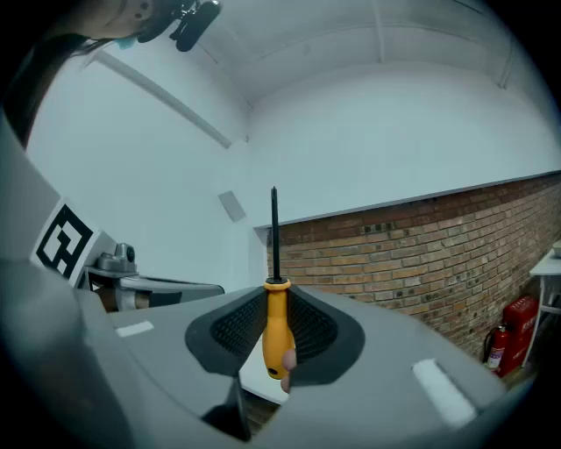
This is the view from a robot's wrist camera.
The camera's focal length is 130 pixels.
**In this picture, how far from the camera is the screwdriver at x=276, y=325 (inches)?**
The camera is 3.7 in from the screwdriver at x=276, y=325.

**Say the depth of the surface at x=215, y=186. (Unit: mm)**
The camera is 897 mm from the surface at x=215, y=186.

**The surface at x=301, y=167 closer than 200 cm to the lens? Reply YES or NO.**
YES

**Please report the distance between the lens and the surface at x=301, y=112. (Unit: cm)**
About 99.3 cm.

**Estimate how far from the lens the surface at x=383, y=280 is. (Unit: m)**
That's 0.617 m.

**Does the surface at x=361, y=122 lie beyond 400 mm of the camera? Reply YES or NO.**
YES

